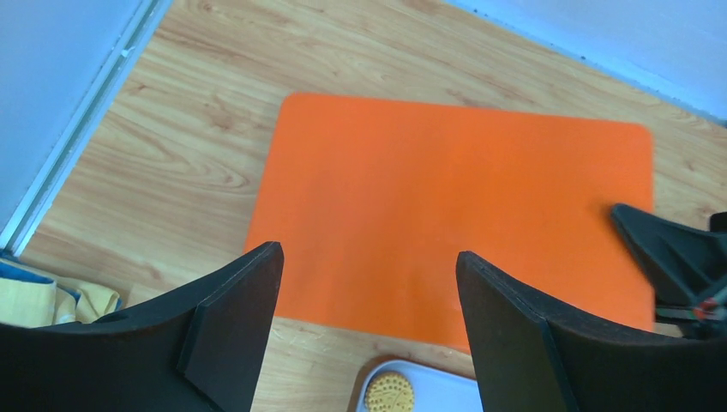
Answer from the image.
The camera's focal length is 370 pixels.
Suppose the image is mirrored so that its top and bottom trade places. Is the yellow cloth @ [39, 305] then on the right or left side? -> left
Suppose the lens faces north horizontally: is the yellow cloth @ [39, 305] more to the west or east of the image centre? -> west
